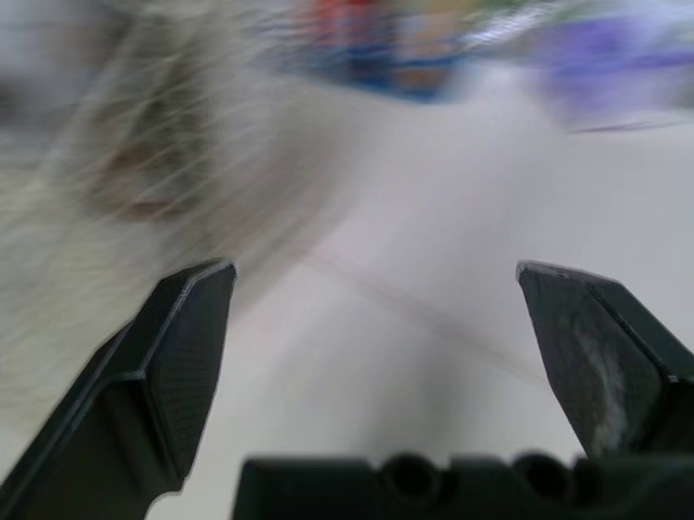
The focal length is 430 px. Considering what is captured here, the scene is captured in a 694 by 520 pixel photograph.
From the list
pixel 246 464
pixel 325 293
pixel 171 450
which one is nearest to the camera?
pixel 246 464

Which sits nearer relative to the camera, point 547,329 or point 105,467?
point 105,467

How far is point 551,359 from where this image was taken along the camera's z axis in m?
0.087

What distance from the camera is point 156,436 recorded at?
6.3 centimetres

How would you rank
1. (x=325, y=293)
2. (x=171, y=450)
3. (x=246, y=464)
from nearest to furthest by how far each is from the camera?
(x=246, y=464) < (x=171, y=450) < (x=325, y=293)

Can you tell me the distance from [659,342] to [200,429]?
0.079 m

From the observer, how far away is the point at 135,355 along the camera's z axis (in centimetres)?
6.1

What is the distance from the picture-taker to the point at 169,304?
7.1 centimetres

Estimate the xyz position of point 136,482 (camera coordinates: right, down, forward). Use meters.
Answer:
(-0.032, 0.034, 0.063)

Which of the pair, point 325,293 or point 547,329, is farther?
point 325,293

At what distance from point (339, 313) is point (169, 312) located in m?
0.193

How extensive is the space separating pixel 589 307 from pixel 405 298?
0.615ft

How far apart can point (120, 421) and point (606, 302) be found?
7.9 centimetres

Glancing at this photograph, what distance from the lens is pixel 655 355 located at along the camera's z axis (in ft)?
0.198

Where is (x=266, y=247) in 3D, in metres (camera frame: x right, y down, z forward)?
(-0.057, -0.009, 0.294)

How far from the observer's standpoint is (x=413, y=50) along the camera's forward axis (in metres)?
0.436

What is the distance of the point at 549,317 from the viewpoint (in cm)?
8.8

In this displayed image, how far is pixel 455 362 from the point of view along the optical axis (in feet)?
0.738

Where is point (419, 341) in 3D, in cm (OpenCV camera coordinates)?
(4.0, 4.6, 23.8)

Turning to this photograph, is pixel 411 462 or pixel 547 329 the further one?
pixel 547 329

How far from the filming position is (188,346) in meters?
0.073

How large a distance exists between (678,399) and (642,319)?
14 mm
